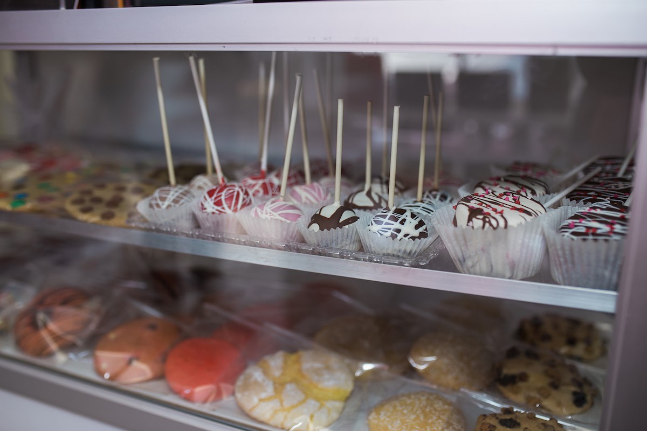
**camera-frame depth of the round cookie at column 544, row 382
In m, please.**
0.503m.

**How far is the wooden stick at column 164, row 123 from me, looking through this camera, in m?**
0.528m.

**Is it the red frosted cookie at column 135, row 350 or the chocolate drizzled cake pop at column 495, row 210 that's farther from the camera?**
The red frosted cookie.

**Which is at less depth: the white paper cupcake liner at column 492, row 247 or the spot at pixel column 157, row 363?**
The white paper cupcake liner at column 492, row 247.

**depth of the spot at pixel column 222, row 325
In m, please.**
0.597m.

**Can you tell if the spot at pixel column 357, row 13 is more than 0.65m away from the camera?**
Nope.

